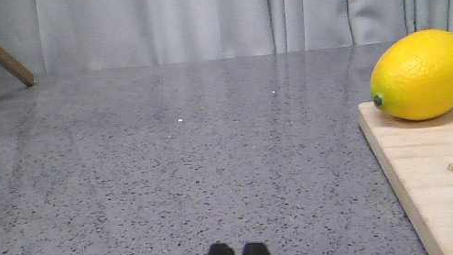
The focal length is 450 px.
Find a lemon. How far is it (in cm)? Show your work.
Location: (424, 75)
Edges: (423, 30), (423, 119)
Size in the image = 119 - 30 = 89 px
Physical size: about 7.0 cm
Distance = focal length * physical size / size in the image = 450 * 7.0 / 89 = 35.4 cm
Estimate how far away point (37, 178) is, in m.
0.387
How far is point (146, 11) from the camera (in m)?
0.724
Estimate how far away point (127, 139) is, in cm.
44.9
